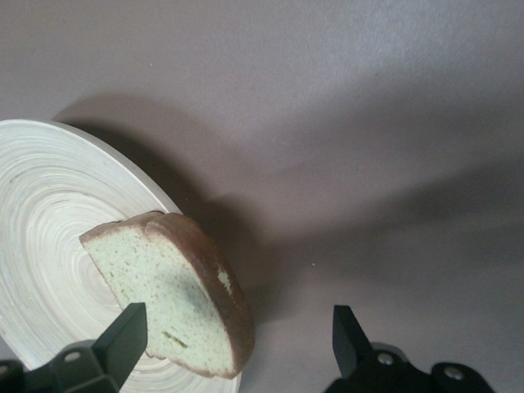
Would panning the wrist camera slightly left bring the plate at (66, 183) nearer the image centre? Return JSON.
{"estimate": "yes"}
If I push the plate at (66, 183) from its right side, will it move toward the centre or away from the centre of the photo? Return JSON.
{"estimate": "away from the centre"}
